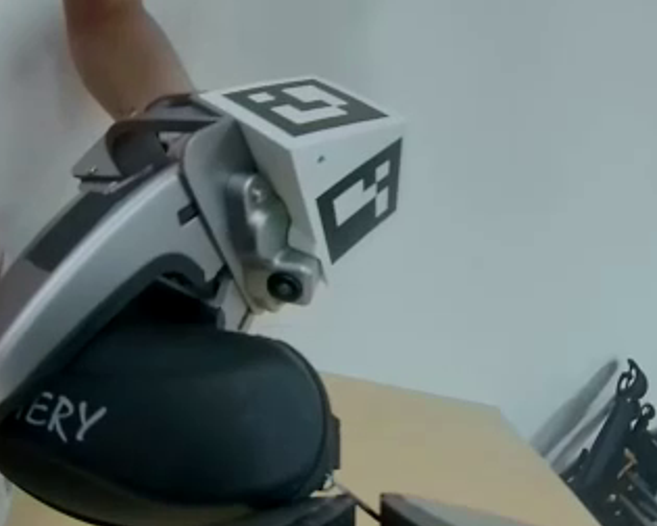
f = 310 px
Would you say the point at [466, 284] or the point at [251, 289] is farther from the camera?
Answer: the point at [466, 284]
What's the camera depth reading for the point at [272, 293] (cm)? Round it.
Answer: roughly 16 cm
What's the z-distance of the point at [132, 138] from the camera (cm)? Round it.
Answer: roughly 14 cm
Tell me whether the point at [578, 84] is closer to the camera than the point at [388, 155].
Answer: no
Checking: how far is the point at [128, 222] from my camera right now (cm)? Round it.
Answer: roughly 11 cm
